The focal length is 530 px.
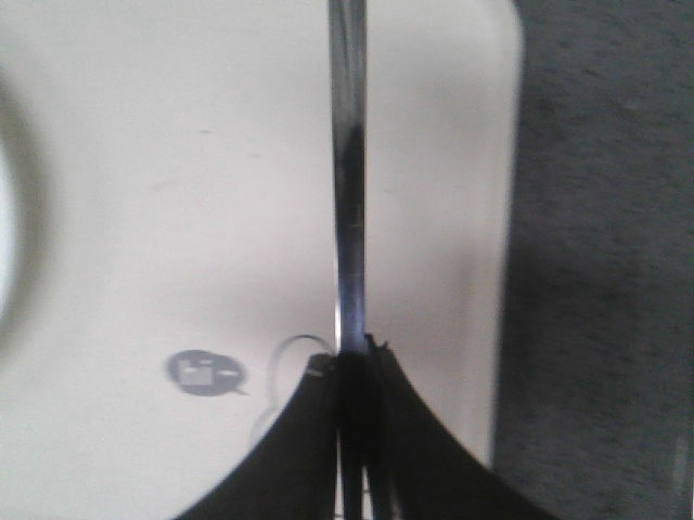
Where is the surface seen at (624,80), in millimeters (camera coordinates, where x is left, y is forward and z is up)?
(-115, 221, 68)

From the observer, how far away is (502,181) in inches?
8.30

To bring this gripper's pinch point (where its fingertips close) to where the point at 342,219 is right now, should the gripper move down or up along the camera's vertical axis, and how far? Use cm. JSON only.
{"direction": "up", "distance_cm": 3.8}

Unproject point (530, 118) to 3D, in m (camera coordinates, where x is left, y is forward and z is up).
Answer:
(-0.077, 0.220, 0.053)

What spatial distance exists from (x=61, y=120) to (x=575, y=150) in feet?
0.681

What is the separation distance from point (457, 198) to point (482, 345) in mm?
60

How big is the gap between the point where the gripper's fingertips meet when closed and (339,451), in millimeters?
19

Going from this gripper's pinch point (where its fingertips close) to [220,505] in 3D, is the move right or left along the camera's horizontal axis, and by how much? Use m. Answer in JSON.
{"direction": "left", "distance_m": 0.018}

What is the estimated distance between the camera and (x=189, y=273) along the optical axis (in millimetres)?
215

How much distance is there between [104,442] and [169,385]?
33 millimetres

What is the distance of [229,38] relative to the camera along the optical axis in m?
0.217

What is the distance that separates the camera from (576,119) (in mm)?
220

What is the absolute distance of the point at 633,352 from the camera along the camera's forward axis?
21.8cm

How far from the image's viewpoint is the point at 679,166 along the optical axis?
22.0cm

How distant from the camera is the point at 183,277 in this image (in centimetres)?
21.5

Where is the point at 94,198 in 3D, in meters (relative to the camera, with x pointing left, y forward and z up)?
(0.099, 0.215, 0.019)

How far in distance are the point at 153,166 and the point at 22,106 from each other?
0.186ft

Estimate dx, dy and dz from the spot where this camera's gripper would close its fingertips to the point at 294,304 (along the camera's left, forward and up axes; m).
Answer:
(0.023, 0.099, 0.009)

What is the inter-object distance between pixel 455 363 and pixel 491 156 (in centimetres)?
8.4

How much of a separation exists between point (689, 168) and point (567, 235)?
0.187 ft

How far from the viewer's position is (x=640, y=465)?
0.714 feet

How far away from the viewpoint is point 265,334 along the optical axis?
21.5 centimetres
